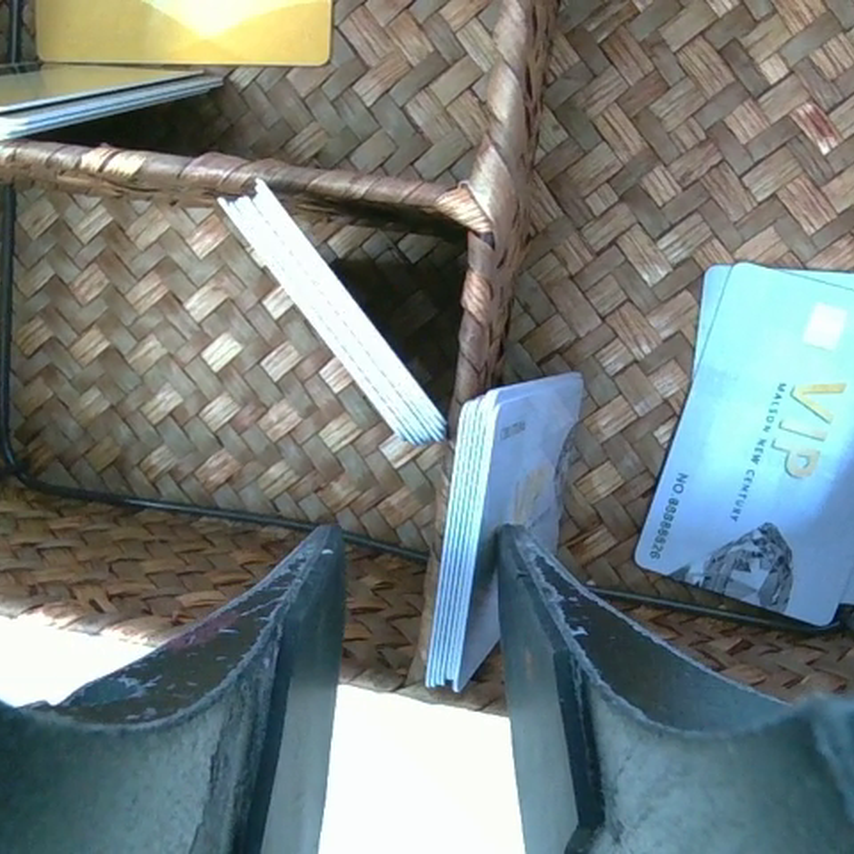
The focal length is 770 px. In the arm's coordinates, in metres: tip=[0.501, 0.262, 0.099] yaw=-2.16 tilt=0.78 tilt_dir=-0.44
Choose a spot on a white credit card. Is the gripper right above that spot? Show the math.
White credit card: at (821, 354)
Spot straight below the gripper: (462, 480)
Gap right in the image ≈ 0.092 m
Gap up in the image ≈ 0.036 m
Image right, in the arm's axes = (cos(yaw), sin(yaw)) = (cos(-2.16), sin(-2.16)) = (-0.556, -0.831)
Image up, in the arm's axes = (-sin(yaw), cos(yaw)) = (0.831, -0.556)
Move = gap right · image right + gap up · image up = 0.092 · (-0.556, -0.831) + 0.036 · (0.831, -0.556) = (-0.021, -0.096) m
Target = tip + move = (0.501, 0.262) + (-0.021, -0.096) = (0.480, 0.166) m
Length of the move = √((-0.021)² + (-0.096)²) = 0.098 m
Lined up (within 0.02 m)? 0.098 ≥ 0.02, so no
